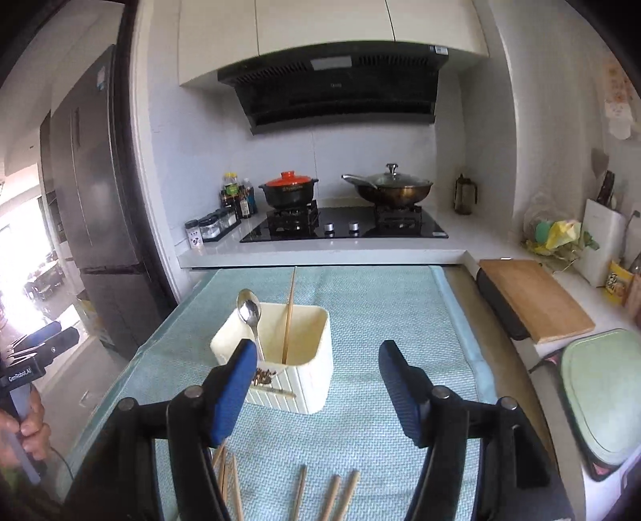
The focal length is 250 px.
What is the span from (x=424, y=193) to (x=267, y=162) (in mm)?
820

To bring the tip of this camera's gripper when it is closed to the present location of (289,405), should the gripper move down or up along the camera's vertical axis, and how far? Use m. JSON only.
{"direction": "down", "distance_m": 0.161}

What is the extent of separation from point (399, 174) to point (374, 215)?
20.3cm

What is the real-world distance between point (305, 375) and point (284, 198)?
2.604 ft

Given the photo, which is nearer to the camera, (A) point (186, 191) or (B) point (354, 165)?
(A) point (186, 191)

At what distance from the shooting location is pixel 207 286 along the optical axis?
0.748 meters

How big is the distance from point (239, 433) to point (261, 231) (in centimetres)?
78.8

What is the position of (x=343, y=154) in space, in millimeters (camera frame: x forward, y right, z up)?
(1125, 132, 615)

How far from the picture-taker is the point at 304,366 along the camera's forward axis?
28.9 cm

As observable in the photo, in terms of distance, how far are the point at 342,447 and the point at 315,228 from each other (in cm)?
78.7

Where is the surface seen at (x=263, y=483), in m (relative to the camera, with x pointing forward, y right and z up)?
(0.244, -0.073, -0.282)

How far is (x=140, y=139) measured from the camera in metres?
0.585

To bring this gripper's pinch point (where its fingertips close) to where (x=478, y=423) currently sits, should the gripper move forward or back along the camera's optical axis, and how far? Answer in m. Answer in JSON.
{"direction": "back", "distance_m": 0.078}

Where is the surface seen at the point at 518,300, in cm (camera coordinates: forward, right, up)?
(39.0, 42.7, -4.9)

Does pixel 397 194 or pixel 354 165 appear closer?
pixel 397 194

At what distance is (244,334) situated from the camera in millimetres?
393

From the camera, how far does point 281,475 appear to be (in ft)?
0.842

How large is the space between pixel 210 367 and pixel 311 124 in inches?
45.13

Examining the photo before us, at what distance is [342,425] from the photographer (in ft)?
1.072

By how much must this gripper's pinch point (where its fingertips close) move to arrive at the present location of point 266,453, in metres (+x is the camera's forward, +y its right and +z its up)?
(0.159, -0.075, -0.220)

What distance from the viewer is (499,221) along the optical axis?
29.48 inches

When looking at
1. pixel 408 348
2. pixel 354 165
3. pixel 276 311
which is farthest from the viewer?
pixel 354 165

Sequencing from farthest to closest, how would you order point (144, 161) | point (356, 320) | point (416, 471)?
1. point (144, 161)
2. point (356, 320)
3. point (416, 471)

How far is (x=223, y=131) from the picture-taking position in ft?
3.640

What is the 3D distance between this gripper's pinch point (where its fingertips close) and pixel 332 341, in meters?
0.381

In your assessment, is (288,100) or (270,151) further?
(270,151)

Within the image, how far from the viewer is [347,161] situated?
3.737 feet
